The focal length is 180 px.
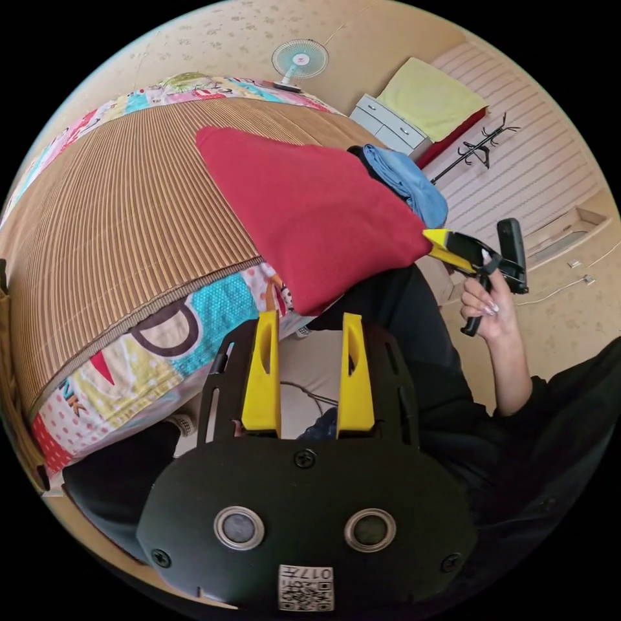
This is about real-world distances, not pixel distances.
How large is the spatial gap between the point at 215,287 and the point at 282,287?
3.48 inches

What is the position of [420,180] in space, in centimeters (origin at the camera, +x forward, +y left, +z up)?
(46.0, -37.2, 47.4)

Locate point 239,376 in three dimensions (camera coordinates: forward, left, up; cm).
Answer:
(7.7, 3.4, -2.7)

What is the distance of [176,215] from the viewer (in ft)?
0.58

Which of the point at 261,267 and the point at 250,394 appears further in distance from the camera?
the point at 261,267

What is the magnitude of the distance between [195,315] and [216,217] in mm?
139

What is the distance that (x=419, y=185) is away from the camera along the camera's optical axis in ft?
1.47

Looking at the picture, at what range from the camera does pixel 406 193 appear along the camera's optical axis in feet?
1.41

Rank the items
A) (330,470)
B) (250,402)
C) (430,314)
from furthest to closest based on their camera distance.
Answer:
(430,314) → (250,402) → (330,470)

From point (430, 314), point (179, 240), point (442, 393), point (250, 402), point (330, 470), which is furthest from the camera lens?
point (430, 314)

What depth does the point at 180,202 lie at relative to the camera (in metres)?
0.18

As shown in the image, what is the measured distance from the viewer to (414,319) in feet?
1.09

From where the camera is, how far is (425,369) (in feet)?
0.91

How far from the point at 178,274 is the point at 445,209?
2.797 feet

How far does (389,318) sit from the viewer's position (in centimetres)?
35.1

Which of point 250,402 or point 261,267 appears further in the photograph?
point 261,267

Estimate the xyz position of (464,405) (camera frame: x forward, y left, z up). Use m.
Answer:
(0.212, -0.246, -0.143)

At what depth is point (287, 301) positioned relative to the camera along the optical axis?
0.25 metres

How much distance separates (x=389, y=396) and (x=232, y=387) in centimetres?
6.9

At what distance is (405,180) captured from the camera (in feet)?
1.38

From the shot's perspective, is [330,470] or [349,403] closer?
[330,470]

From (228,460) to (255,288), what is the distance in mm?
195

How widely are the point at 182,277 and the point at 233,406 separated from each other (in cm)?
16.4
